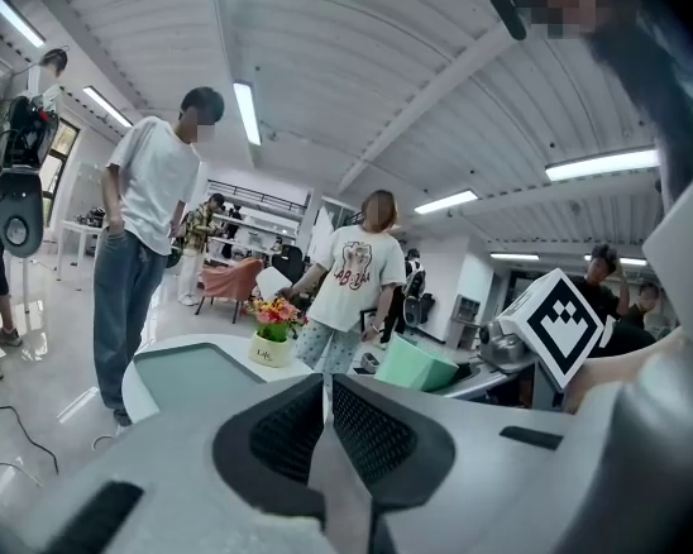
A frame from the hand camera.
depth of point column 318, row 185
The camera is separated from point column 318, row 185 by 3.85 m.
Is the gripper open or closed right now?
The gripper looks closed or very nearly closed, with its jaws almost meeting.
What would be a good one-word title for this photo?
Workshop
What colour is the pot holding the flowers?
The flower pot is pale yellow.
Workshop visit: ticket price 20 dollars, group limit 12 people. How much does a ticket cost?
20 dollars
